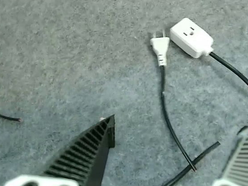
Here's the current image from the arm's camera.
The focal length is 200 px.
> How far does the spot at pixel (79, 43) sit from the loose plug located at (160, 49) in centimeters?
11.6 cm
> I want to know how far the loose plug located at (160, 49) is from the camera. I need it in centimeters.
26.0 cm
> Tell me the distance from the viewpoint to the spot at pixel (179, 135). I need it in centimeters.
23.3 cm
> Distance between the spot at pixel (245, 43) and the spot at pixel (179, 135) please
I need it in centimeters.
14.6 cm
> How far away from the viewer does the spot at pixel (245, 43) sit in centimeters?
25.8 cm
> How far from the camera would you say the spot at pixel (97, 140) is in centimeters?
10.5 cm
